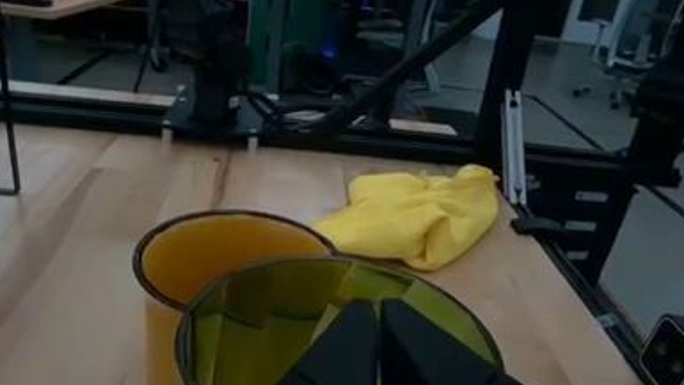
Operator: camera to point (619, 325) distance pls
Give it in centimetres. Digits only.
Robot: 47.7
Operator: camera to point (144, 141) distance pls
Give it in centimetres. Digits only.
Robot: 72.7
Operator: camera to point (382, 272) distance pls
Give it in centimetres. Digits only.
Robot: 20.0
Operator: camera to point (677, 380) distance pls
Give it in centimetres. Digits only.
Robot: 37.6
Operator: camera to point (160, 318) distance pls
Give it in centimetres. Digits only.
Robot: 28.4
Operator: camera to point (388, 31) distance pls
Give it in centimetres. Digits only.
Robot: 293.8
